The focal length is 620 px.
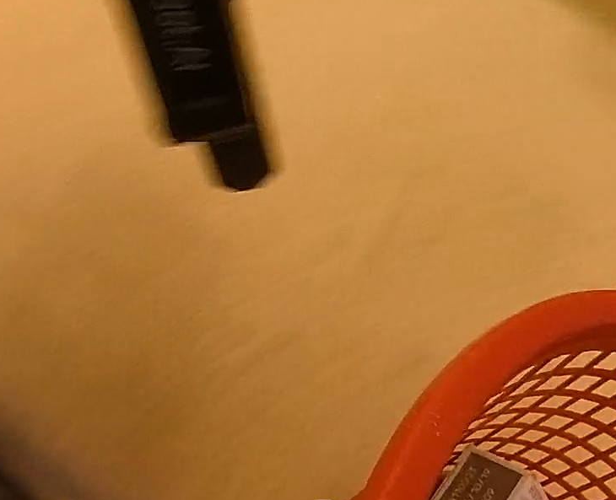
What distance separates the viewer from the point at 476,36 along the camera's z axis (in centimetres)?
51.0

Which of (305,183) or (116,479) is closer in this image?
(116,479)

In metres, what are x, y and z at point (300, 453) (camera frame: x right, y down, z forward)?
(-0.003, 0.095, 0.289)

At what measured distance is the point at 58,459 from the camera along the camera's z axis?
262 millimetres

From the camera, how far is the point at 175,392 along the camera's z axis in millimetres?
290

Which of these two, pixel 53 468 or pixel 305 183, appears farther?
pixel 305 183

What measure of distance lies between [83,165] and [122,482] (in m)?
0.18

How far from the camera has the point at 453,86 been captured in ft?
1.52

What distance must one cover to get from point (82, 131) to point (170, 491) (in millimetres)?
213

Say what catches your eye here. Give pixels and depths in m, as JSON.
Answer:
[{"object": "yellow cloth", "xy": [356, 228], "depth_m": 0.367}]

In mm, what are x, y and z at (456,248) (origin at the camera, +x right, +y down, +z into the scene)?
(89, -3, 380)

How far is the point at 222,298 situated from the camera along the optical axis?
32.2cm

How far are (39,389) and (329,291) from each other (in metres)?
0.16

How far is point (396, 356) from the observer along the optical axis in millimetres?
330

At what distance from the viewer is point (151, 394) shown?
286mm

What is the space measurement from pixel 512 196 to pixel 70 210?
279 millimetres

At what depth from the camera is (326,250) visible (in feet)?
1.16
